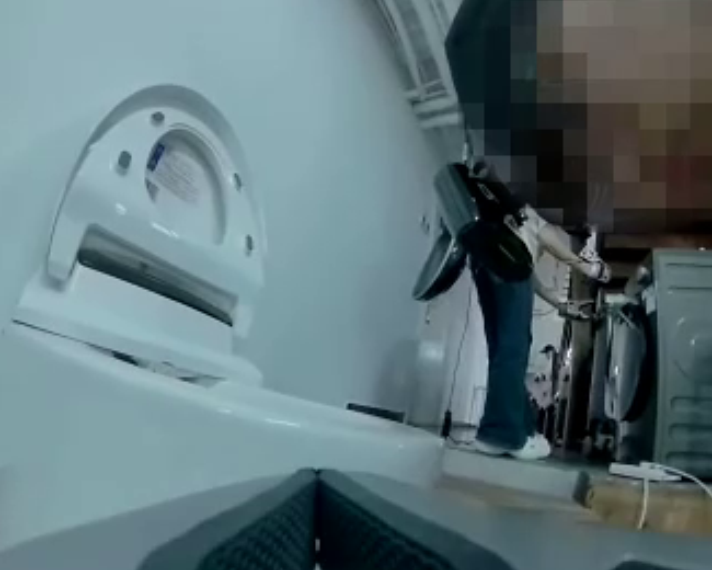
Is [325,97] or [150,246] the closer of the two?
[150,246]

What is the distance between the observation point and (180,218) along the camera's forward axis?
2.002 ft

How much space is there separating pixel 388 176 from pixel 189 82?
136.4 cm

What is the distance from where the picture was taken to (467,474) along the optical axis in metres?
1.162

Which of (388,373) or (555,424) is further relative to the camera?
(555,424)

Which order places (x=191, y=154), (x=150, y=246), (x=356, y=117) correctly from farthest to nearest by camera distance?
(x=356, y=117) → (x=191, y=154) → (x=150, y=246)

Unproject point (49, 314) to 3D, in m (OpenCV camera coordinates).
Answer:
(-0.347, 0.029, 0.282)

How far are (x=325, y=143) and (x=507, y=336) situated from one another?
108.3 cm

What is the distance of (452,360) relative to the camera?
146.04 inches

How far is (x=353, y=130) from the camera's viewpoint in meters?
1.548

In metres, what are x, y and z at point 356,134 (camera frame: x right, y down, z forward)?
(0.011, -0.737, 1.562)

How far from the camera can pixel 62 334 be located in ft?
0.954

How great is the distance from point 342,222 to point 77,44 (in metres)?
1.128

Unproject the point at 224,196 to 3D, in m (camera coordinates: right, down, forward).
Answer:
(-0.288, -0.202, 0.688)

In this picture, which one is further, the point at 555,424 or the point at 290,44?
the point at 555,424

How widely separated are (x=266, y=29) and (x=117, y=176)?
0.924 m

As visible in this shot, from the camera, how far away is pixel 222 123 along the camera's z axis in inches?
29.44

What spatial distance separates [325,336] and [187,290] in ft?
2.747

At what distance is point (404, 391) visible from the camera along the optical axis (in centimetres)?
223.6

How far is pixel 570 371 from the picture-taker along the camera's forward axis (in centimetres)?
273.7

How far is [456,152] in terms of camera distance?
3.064 meters

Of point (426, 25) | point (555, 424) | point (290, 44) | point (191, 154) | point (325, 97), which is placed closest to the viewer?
point (191, 154)

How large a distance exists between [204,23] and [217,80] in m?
0.183
